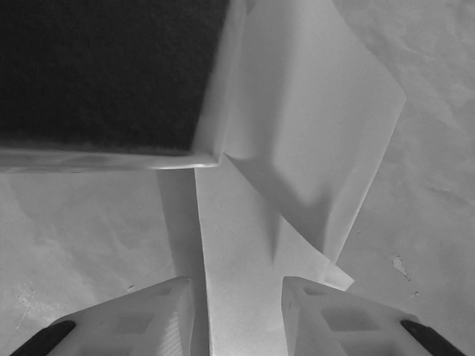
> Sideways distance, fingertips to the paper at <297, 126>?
Right 30 millimetres
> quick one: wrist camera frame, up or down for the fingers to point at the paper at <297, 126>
Up
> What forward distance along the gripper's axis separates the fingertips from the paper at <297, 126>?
78 millimetres
